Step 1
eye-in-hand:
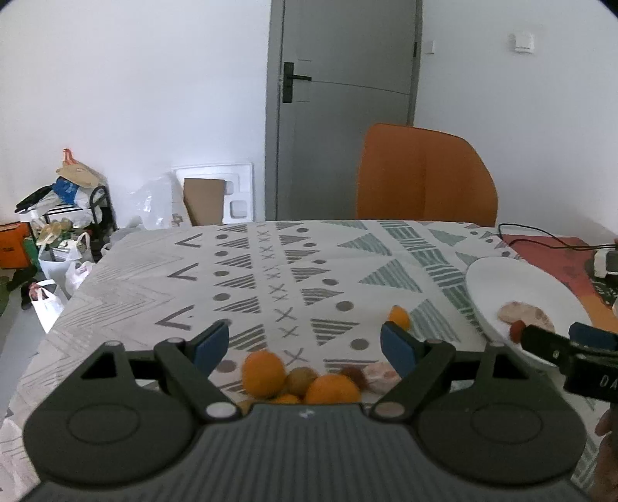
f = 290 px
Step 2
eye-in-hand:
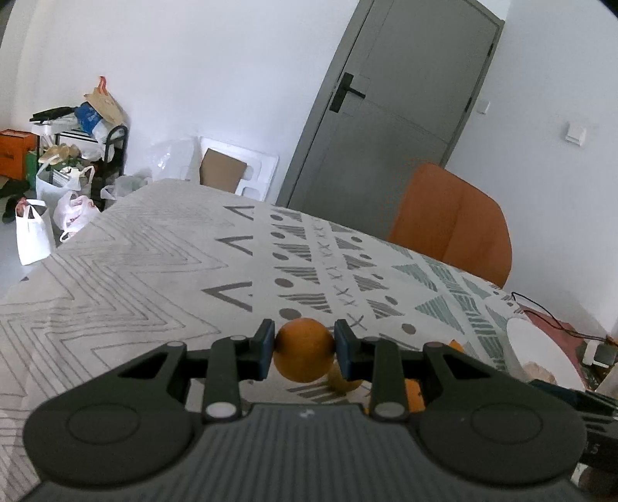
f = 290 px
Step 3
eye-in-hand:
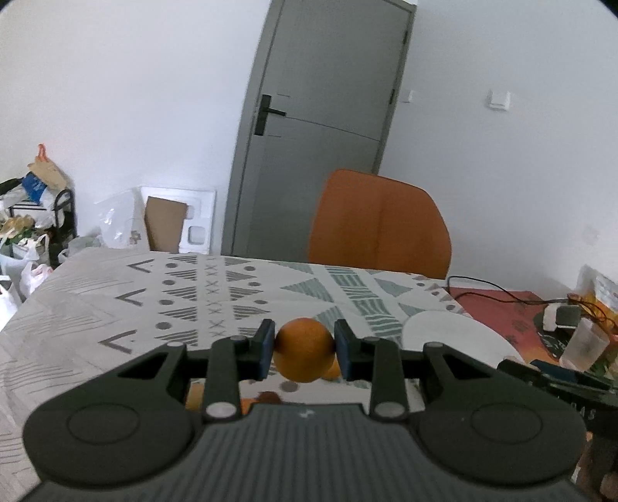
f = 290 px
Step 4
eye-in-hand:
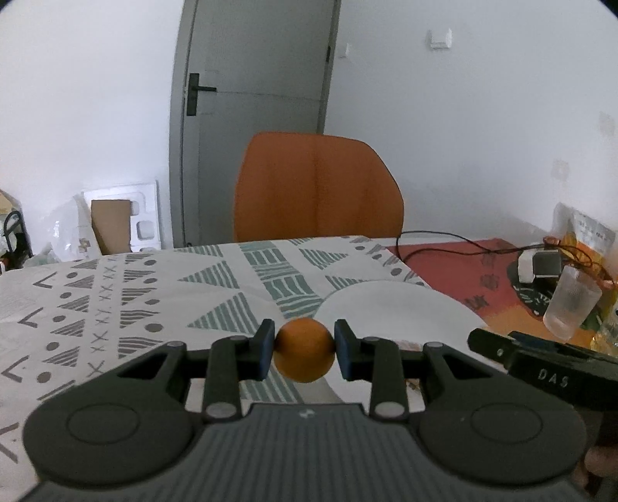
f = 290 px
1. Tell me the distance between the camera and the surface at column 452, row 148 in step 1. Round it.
approx. 0.74 m
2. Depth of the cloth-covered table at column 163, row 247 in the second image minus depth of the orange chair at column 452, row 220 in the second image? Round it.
approx. -0.50 m
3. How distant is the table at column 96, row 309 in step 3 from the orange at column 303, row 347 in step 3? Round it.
approx. 0.30 m
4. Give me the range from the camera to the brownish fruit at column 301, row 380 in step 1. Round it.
approx. 0.20 m
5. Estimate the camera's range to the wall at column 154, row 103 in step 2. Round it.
approx. 1.29 m
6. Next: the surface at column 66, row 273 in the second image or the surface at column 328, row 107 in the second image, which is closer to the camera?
the surface at column 66, row 273 in the second image
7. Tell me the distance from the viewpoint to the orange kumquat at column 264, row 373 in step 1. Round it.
approx. 0.20 m
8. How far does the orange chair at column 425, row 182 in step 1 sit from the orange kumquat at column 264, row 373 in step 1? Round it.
approx. 0.74 m
